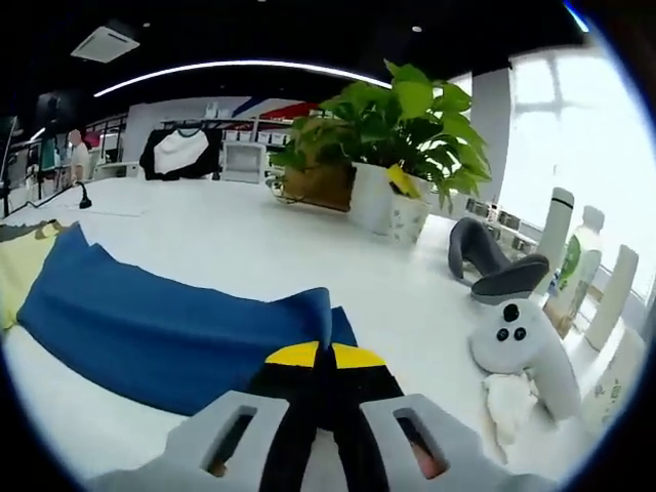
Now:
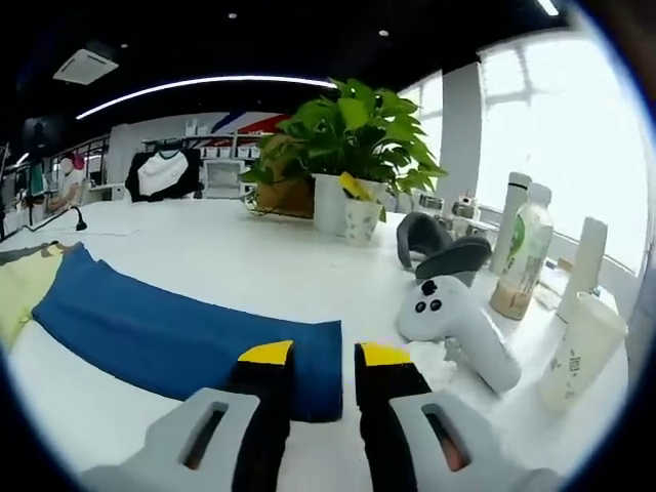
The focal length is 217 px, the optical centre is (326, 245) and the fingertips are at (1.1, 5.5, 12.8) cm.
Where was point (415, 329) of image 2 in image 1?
[496, 359]
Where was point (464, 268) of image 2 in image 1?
[525, 287]
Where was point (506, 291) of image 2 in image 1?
[555, 313]
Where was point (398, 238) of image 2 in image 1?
[450, 244]
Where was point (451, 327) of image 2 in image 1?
[534, 358]
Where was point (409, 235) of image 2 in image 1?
[462, 242]
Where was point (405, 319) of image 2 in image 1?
[482, 346]
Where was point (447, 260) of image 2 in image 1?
[512, 278]
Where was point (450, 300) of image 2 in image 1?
[534, 329]
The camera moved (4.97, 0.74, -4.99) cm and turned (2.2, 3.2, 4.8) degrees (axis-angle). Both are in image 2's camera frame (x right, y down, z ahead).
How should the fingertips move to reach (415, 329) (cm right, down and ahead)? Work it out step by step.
Same point in image 1: (496, 359)
Lens distortion: too large to triangulate
Depth: about 15.3 cm
Right of the camera: about 7.2 cm
Down from the camera: about 6.8 cm
From the fingertips = (right, down, depth) - fingertips = (7.2, 6.8, 15.3) - (1.1, 5.5, 12.8) = (6.1, 1.3, 2.5) cm
Between the fingers? no
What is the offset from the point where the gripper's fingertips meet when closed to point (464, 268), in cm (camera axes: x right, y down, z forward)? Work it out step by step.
Same point in image 1: (525, 287)
Lens distortion: too large to triangulate
Depth: about 21.8 cm
Right of the camera: about 16.5 cm
Down from the camera: about 2.7 cm
From the fingertips = (right, down, depth) - fingertips = (16.5, 2.7, 21.8) - (1.1, 5.5, 12.8) = (15.4, -2.8, 9.0) cm
Between the fingers? no
